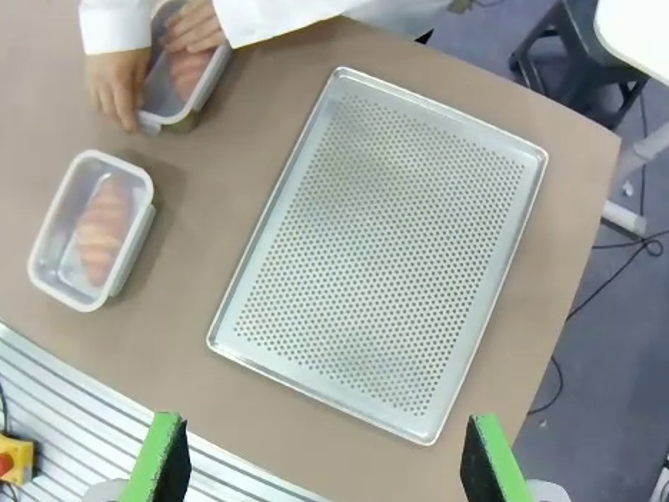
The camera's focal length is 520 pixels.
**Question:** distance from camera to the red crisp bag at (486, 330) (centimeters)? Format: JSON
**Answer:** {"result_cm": null}

